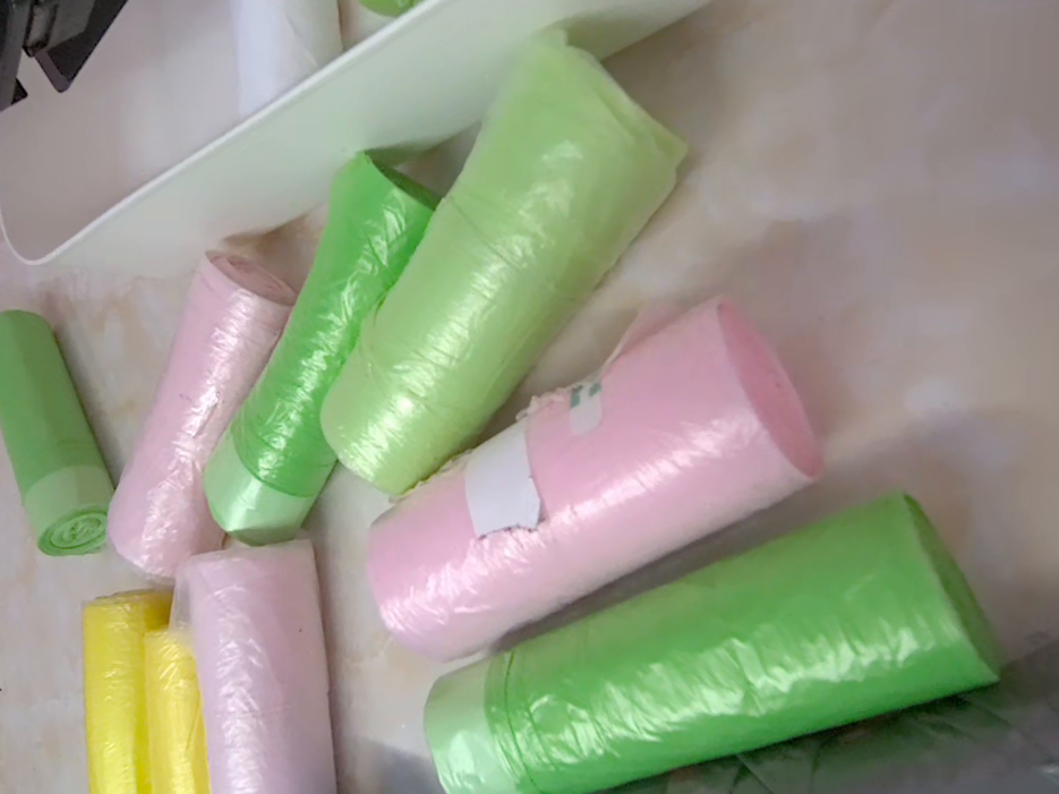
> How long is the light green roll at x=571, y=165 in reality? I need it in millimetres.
It's about 132 mm long.
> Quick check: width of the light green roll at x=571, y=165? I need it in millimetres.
Looks like 49 mm.
